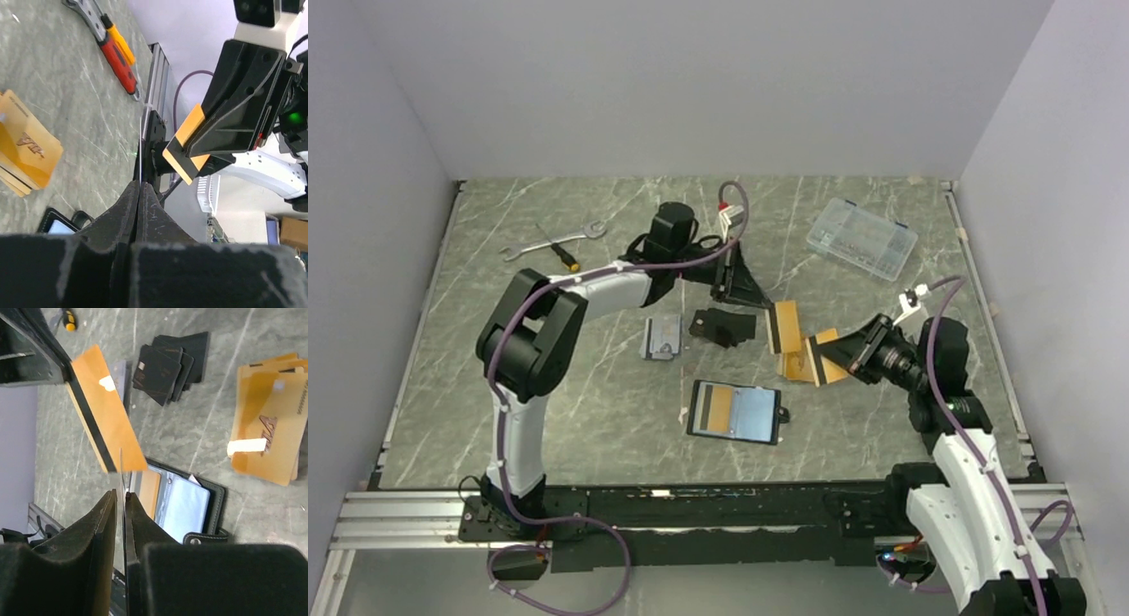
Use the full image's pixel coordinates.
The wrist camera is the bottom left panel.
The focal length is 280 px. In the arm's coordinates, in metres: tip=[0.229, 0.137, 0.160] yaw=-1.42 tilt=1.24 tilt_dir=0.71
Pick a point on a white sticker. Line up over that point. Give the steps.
White sticker: pixel (246, 446)
Going straight down, the gripper lands at: (276, 488)
Error right in the image ~ -0.019 m
Error up in the image ~ 0.036 m
Image right, in the arm's axes = (cos(yaw), sin(yaw)) = (cos(-1.42), sin(-1.42)) = (0.150, -0.989)
Image up, in the arm's axes = (-sin(yaw), cos(yaw)) = (0.989, 0.150)
Move = error right * image right + error up * image up = -0.019 * (0.150, -0.989) + 0.036 * (0.989, 0.150) = (0.033, 0.024) m
Target = tip + move = (0.229, 0.137) + (0.033, 0.024) = (0.262, 0.161) m
Distance to move = sqrt(0.033**2 + 0.024**2) = 0.041 m
Lined up before moving (within 0.02 m)? 0.041 >= 0.02, so no
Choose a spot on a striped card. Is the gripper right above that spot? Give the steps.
Striped card: pixel (107, 414)
Going straight down, the gripper lands at: (276, 488)
Error right in the image ~ -0.037 m
Error up in the image ~ 0.052 m
Image right, in the arm's axes = (cos(yaw), sin(yaw)) = (cos(-1.42), sin(-1.42)) = (0.150, -0.989)
Image up, in the arm's axes = (-sin(yaw), cos(yaw)) = (0.989, 0.150)
Move = error right * image right + error up * image up = -0.037 * (0.150, -0.989) + 0.052 * (0.989, 0.150) = (0.046, 0.044) m
Target = tip + move = (0.229, 0.137) + (0.046, 0.044) = (0.275, 0.181) m
Distance to move = sqrt(0.046**2 + 0.044**2) = 0.064 m
Lined up (within 0.02 m)? 0.064 >= 0.02, so no
